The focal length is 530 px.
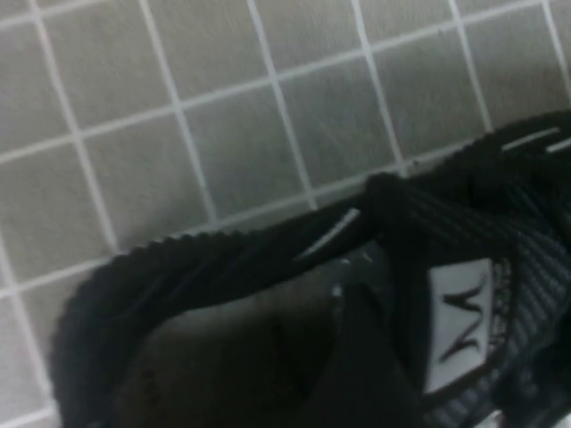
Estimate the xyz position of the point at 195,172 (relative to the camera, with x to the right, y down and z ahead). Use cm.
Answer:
(-3.2, -1.8, 20.8)

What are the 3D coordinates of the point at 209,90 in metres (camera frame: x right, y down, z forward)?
(-0.027, -0.050, 0.209)

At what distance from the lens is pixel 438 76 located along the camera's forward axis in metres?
0.22

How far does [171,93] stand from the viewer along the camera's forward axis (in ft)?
0.68

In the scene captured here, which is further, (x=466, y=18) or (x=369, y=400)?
(x=466, y=18)

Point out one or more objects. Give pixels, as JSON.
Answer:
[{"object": "white logo tag", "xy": [459, 324]}]

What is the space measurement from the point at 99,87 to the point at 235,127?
2.07 inches

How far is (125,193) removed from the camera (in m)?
0.20

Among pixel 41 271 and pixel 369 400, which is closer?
pixel 369 400

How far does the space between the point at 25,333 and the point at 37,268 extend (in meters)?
0.03

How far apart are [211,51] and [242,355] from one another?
0.12 meters

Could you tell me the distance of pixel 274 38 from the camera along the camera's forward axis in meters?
0.21

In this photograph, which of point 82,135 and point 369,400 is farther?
point 82,135

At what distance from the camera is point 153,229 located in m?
0.21

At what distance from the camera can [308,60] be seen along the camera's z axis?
21.3 centimetres

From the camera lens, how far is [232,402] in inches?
8.29

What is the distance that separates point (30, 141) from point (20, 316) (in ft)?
0.21

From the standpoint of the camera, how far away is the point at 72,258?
0.666 ft
